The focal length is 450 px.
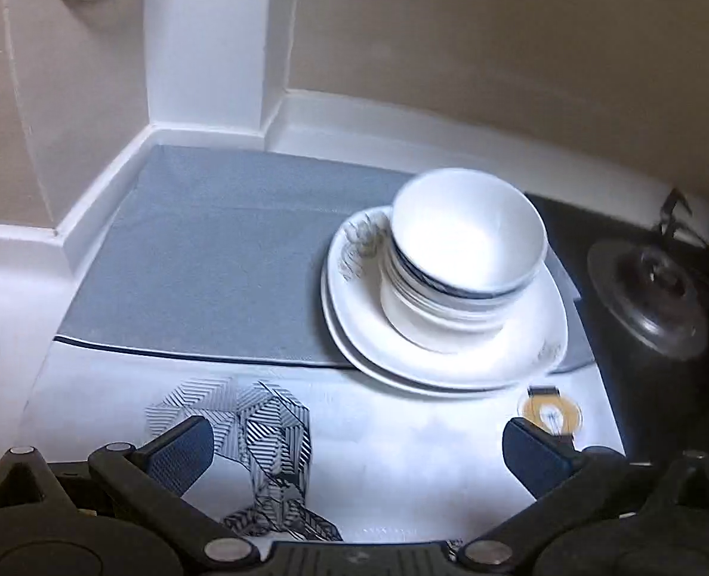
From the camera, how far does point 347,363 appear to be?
0.285m

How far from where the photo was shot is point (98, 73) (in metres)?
0.359

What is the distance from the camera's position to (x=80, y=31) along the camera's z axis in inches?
12.33

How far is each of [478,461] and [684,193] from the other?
0.662 m

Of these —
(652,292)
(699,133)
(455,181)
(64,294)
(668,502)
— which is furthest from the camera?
(699,133)

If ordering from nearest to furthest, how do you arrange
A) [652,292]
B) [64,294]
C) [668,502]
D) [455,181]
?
[668,502] < [455,181] < [64,294] < [652,292]

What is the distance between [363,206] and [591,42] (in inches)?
15.76

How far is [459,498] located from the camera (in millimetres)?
223

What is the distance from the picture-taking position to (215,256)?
0.342 meters

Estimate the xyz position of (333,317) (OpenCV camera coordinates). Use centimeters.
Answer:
(-1.4, 2.0, 29.6)

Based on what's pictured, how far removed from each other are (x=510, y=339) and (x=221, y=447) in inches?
8.14

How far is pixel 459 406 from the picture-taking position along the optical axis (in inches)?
10.46

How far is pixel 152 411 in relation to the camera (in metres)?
0.237

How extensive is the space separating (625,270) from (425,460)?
0.331 meters

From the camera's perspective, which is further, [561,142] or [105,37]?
[561,142]

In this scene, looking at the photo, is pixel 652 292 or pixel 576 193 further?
pixel 576 193

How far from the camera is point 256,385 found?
0.865ft

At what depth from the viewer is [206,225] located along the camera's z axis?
0.368 meters

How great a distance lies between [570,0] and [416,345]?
493mm

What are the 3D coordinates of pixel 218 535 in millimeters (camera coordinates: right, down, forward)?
(-23, 40, 63)

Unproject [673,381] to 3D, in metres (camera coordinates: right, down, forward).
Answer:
(0.292, 0.081, 0.324)

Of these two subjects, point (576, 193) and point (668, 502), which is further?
point (576, 193)

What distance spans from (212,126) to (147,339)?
265mm
